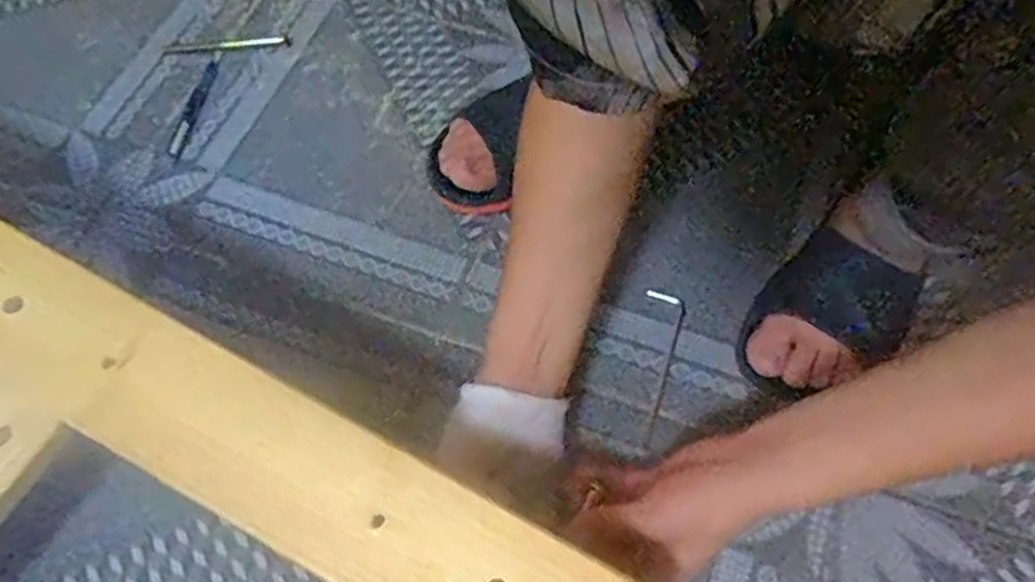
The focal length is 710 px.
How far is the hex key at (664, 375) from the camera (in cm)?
52.8
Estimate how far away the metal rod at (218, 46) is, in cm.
66.9
